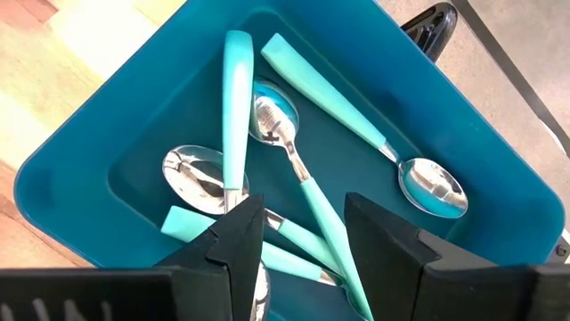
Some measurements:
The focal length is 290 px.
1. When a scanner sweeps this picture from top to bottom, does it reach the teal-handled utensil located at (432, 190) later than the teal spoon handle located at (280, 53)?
Yes
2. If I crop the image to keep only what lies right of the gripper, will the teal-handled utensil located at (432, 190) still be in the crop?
Yes
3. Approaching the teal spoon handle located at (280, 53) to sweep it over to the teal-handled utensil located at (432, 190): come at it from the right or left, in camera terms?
Left
